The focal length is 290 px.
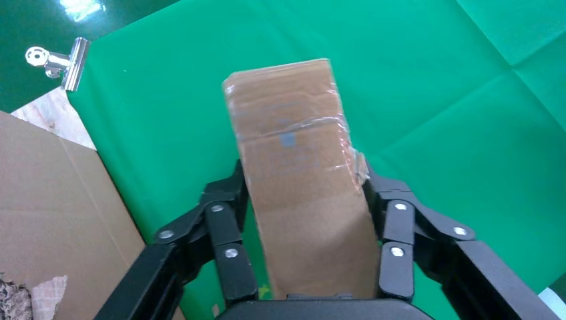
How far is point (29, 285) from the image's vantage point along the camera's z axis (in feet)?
0.48

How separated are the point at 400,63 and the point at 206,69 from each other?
25.5 cm

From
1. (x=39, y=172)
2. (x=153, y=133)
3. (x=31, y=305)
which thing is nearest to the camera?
(x=31, y=305)

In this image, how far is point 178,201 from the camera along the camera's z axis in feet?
1.08

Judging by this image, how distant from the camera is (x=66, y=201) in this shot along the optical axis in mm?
213

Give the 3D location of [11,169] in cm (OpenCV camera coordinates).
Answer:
(-16.7, 0.4, 17.7)

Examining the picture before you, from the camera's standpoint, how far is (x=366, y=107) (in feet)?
1.23

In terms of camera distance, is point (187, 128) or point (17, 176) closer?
point (17, 176)

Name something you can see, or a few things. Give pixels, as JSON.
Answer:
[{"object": "box", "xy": [300, 179]}]

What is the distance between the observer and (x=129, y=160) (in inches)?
12.83

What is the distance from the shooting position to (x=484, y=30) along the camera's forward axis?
0.41 m

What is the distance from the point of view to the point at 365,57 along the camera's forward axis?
0.38 m

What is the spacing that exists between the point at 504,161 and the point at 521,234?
0.10 m

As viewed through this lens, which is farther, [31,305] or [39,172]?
[39,172]

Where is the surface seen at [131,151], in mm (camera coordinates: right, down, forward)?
(-172, -14, 328)

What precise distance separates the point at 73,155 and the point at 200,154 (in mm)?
121

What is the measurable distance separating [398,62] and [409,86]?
3.6 cm

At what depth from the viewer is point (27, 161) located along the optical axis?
7.71 inches
